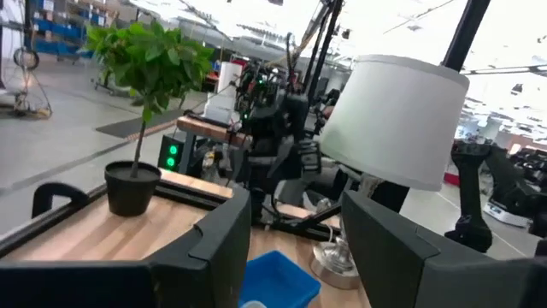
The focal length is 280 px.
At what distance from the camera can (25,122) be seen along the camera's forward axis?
3278 mm

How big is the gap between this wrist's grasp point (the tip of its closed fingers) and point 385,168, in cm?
40.5

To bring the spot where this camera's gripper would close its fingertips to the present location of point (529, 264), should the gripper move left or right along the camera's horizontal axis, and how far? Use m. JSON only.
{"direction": "right", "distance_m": 0.025}

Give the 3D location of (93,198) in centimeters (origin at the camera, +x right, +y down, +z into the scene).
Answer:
(-42.9, 9.8, 64.8)

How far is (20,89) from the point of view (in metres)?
3.856

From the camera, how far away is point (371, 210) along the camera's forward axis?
0.279 feet

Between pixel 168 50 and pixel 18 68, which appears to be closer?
pixel 168 50

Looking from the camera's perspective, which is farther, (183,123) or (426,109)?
(183,123)

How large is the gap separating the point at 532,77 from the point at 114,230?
225.90 inches

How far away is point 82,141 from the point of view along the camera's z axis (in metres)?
3.243

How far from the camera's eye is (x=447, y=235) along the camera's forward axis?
0.807m

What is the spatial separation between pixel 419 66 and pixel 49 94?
5804mm

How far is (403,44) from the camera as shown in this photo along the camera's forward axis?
460.7cm

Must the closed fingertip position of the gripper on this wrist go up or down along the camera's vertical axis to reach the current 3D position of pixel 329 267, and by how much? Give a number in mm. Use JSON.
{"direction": "down", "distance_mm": 227}

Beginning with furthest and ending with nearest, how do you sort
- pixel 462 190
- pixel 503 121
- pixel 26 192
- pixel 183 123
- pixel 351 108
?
pixel 503 121
pixel 26 192
pixel 183 123
pixel 462 190
pixel 351 108

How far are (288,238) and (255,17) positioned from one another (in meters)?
5.107

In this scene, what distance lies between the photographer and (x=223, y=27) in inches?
201.85

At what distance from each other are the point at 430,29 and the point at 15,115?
19.326 ft

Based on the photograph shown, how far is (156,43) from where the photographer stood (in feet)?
1.704

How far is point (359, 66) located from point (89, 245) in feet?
2.035

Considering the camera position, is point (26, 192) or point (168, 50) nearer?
point (168, 50)

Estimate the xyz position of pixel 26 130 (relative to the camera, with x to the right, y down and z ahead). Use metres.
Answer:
(-2.807, -0.292, 3.081)

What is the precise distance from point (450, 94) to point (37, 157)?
10.861ft

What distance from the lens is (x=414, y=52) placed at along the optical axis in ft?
14.732

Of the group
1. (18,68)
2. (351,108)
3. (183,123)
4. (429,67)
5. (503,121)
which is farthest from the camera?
(503,121)

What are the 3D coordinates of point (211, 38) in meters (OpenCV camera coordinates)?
(-1.202, -2.213, 5.197)

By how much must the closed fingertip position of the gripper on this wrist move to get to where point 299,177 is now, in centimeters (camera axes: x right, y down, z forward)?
(3.3, 1.9, 38.6)
